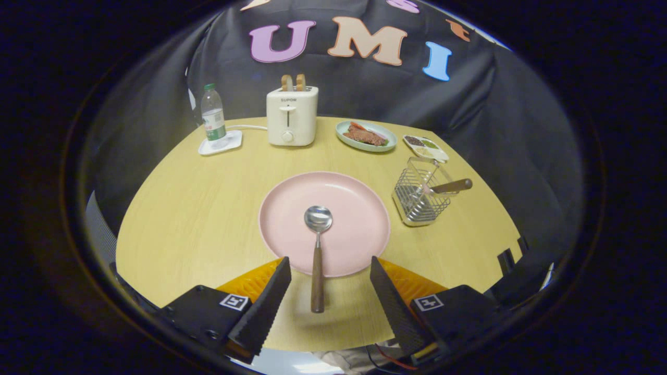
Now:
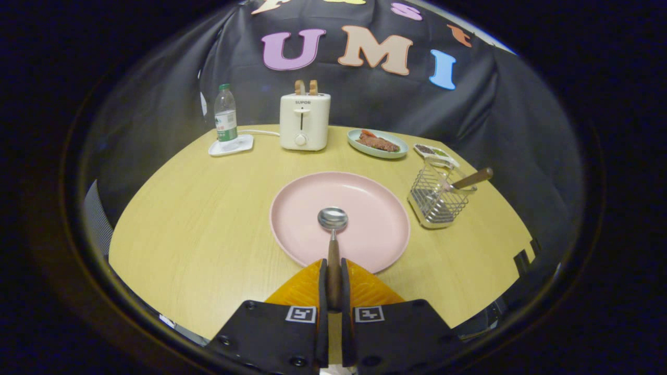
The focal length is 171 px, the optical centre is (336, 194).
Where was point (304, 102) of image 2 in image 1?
[290, 100]
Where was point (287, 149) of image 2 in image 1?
[275, 145]
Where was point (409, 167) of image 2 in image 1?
[396, 162]
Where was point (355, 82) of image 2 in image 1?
[345, 72]
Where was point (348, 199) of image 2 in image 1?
[333, 198]
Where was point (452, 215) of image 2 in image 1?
[434, 214]
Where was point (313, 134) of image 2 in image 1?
[300, 130]
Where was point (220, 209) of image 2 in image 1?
[214, 211]
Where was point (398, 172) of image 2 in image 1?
[385, 166]
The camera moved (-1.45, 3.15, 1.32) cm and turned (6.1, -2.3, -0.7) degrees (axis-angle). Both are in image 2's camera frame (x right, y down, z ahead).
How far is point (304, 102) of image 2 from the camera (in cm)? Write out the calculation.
In image 1: (290, 100)
Lens distortion: too large to triangulate
Depth by eye ~ 33.6 cm
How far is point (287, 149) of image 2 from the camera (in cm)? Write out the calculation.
In image 1: (275, 145)
Lens distortion: too large to triangulate
Depth by eye ~ 43.1 cm
